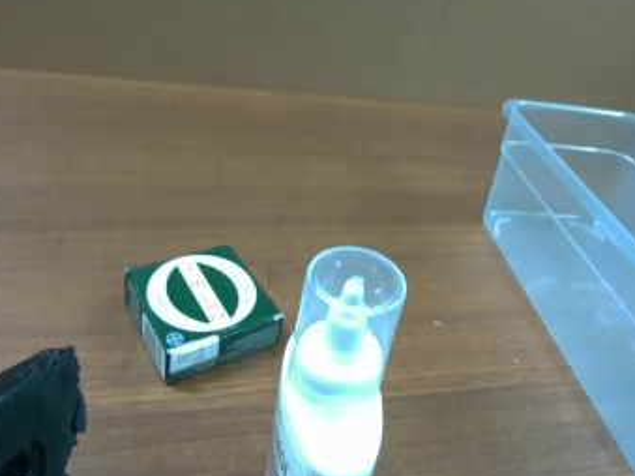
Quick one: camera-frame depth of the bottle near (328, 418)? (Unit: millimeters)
Roughly 179 mm from the viewpoint.
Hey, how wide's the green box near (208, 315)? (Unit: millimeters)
64 mm, roughly.
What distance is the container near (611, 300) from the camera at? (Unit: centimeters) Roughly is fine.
Approximately 33 cm.
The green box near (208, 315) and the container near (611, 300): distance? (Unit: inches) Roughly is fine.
Just about 8 in.
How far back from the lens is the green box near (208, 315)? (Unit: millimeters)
309 mm, roughly.
